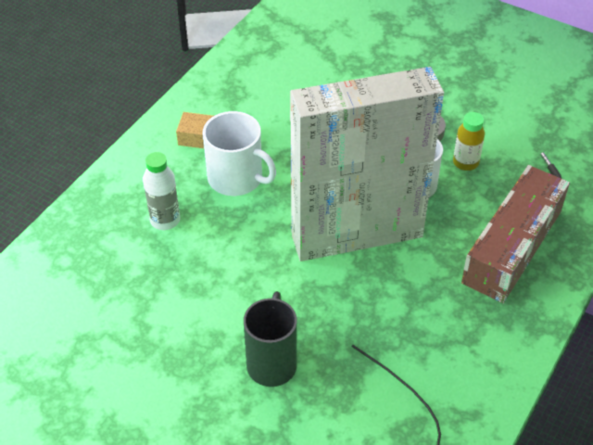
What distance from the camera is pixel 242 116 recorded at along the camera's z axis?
61.06 inches

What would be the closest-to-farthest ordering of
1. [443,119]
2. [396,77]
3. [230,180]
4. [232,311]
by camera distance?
[396,77], [232,311], [230,180], [443,119]

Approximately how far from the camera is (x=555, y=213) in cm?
150.1

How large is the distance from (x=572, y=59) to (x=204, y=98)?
657mm

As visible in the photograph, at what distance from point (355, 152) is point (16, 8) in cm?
208.7

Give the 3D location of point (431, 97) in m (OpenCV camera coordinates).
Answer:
(0.174, -0.161, 1.292)

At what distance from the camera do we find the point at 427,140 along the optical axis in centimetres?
135.1

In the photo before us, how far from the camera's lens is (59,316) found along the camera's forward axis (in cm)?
141.9

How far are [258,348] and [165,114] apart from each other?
0.563m

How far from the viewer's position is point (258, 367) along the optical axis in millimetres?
1315

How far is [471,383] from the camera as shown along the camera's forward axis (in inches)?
53.03

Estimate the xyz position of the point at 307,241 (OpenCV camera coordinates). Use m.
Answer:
(0.015, 0.028, 1.451)

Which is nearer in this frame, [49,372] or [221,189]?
[49,372]

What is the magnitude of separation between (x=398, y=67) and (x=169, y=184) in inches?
20.77

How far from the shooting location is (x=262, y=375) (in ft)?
4.350

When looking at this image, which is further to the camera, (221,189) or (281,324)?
(221,189)

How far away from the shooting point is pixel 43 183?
262.3 centimetres

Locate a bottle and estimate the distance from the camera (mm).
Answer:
(160, 193), 1460 mm
